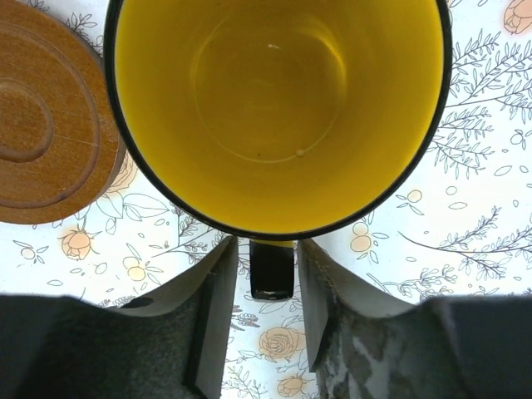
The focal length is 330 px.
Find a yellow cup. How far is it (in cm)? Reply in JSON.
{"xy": [278, 116], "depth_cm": 16.3}
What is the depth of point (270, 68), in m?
0.157
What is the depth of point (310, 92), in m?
0.160
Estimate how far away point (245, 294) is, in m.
0.207
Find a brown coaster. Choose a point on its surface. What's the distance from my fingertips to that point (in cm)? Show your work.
Where the fingertips would meet: pixel (267, 244), depth ≈ 14.9 cm
Brown coaster: pixel (61, 145), depth ≈ 16.6 cm
Ahead = object depth - fingertip depth = 16.6 - 14.9 = 1.7 cm
Right of the fingertips ≈ -10.6 cm
Down from the fingertips ≈ -4.8 cm
Straight-line distance = sqrt(ahead^2 + right^2 + down^2) = sqrt(1.7^2 + (-10.6)^2 + (-4.8)^2) = 11.8 cm
